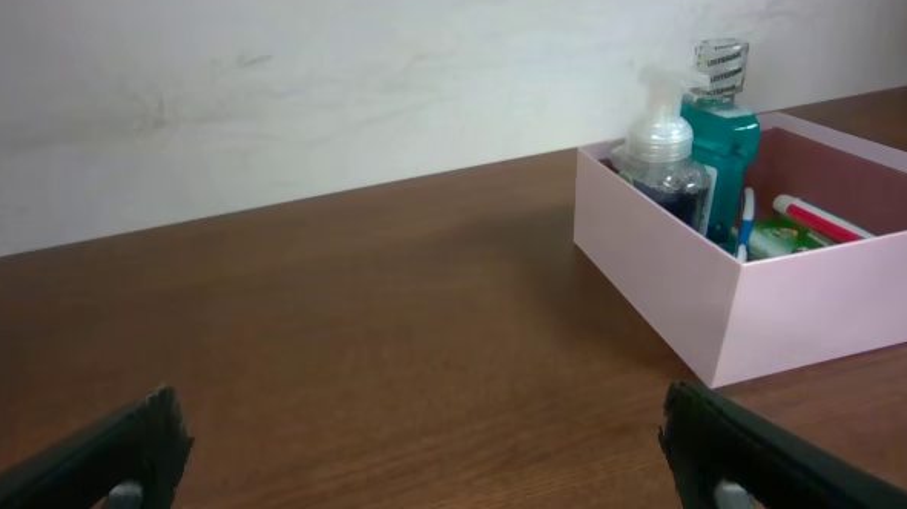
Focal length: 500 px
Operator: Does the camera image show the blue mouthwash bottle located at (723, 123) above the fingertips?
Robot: Yes
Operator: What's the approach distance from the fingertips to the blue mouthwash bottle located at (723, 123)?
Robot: Roughly 26.6 centimetres
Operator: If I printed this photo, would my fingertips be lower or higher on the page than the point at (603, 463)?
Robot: Higher
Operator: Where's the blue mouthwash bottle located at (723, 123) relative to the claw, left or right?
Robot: Right
